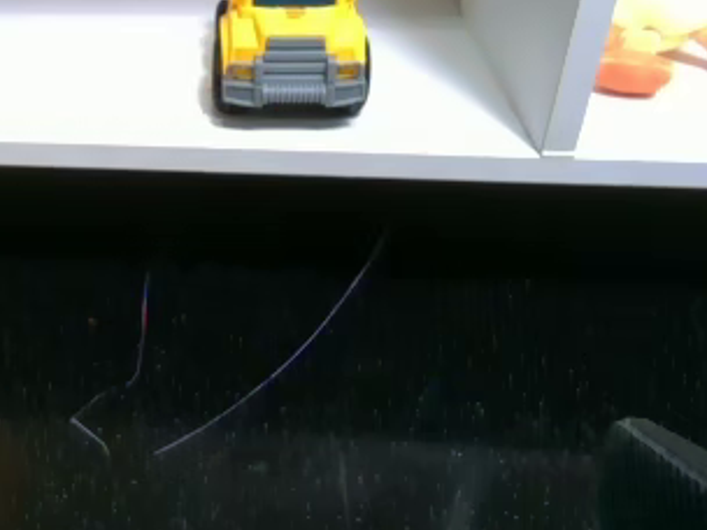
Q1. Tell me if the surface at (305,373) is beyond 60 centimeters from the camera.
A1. No

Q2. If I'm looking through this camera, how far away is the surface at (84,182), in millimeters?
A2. Depth: 449 millimeters.

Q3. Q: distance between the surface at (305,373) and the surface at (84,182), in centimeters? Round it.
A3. About 21 centimeters, straight-line.

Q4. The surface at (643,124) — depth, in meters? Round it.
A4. Maybe 0.33 meters.

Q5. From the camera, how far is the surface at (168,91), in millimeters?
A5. The camera is 326 millimeters from the surface at (168,91).

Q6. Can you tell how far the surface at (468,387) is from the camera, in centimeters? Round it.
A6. I'd estimate 34 centimeters.

